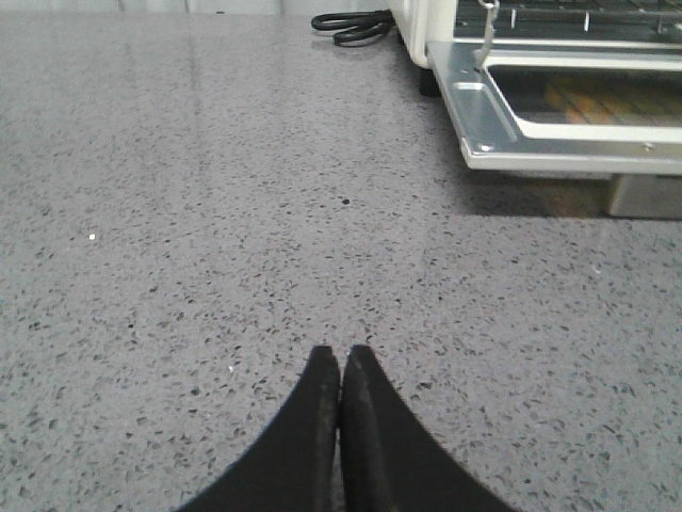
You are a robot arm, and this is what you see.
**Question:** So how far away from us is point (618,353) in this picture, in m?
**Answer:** 0.186

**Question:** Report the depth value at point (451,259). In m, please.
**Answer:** 0.228

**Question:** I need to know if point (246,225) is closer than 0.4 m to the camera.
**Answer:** Yes

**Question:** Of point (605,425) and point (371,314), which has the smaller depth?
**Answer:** point (605,425)

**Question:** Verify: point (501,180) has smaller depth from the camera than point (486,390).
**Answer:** No

